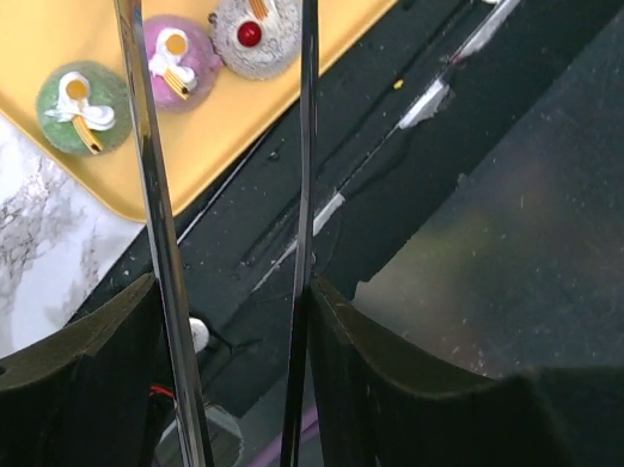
> Which way should the pink-frosted cupcake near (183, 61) slide to get farther from the centre of the photo, left or right?
A) left
B) right
A
> If a pan meant to centre the pink-frosted cupcake went the wrong way, which edge of the view would the pink-frosted cupcake drift toward, right or left?
A) right
B) left
B
